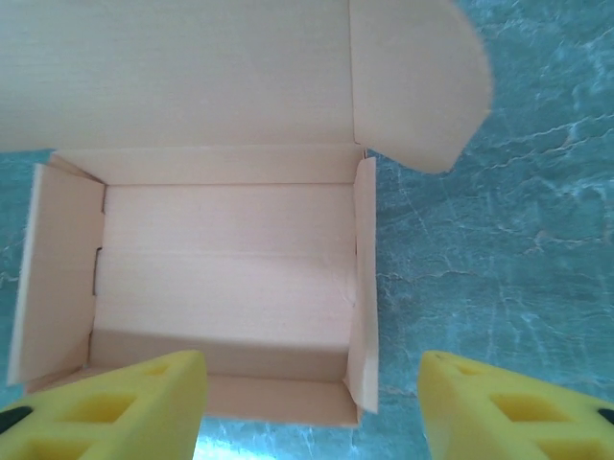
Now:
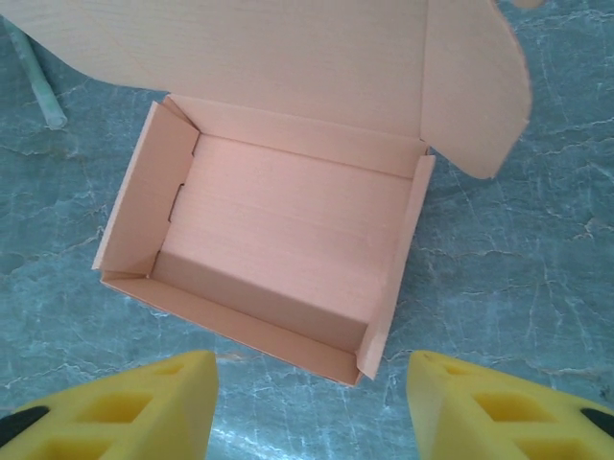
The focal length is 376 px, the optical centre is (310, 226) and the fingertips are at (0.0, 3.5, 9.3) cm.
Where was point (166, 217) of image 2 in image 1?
[89, 291]
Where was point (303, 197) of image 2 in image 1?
[244, 228]
